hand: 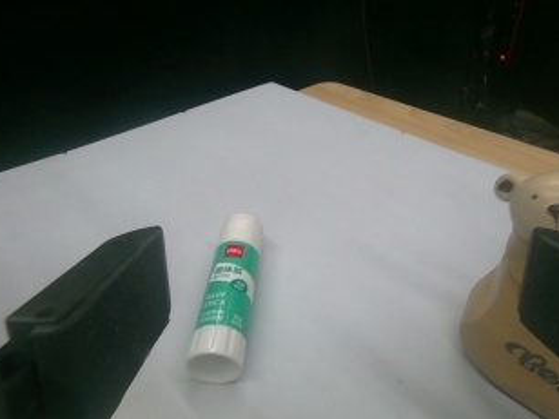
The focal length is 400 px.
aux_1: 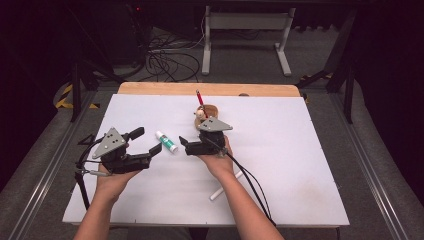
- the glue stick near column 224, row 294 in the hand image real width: 2.4 cm
